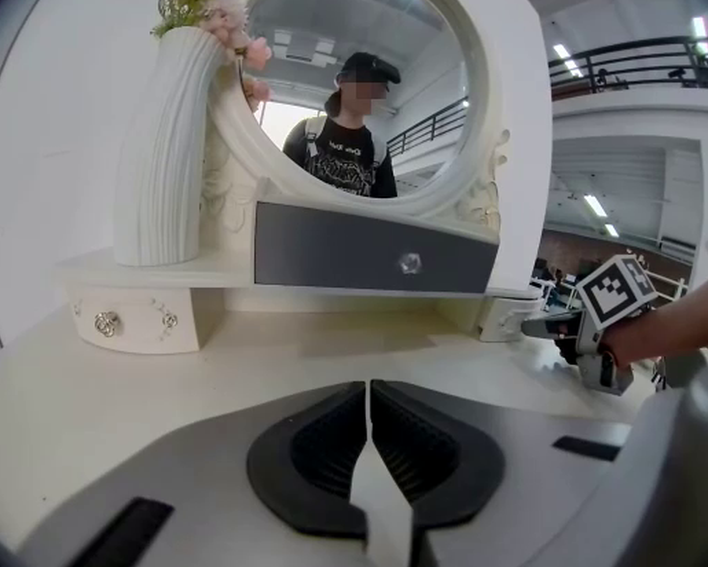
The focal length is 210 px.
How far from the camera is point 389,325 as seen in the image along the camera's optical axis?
1.045 ft

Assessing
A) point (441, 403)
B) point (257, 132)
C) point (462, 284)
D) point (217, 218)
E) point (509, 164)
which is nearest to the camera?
point (441, 403)

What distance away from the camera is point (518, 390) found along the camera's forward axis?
18.5 centimetres

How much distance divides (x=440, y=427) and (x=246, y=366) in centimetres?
18.7

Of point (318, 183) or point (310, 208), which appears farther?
point (318, 183)

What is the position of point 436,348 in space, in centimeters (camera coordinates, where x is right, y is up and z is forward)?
(11.2, -9.0, 26.4)

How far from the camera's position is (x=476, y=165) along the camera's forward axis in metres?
0.322

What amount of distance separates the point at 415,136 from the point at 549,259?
449.7 centimetres

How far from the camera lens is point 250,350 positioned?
211 millimetres

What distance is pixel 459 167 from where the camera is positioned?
1.050 ft

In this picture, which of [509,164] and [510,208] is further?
[510,208]

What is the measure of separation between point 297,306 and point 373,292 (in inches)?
7.01

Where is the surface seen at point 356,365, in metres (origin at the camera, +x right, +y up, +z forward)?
(0.002, -0.088, 0.215)

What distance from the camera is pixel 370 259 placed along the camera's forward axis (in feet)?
0.523

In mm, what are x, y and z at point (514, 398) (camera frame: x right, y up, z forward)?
(174, -127, 172)

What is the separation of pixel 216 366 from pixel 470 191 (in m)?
0.472

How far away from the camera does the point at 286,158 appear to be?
0.801ft

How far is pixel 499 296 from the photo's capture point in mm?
282

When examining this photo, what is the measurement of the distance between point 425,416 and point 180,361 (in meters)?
0.226

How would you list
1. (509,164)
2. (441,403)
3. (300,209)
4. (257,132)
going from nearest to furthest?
(441,403), (300,209), (257,132), (509,164)

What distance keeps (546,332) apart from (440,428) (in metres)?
0.301

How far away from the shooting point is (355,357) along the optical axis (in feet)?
0.754

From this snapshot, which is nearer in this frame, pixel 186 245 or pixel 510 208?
pixel 186 245
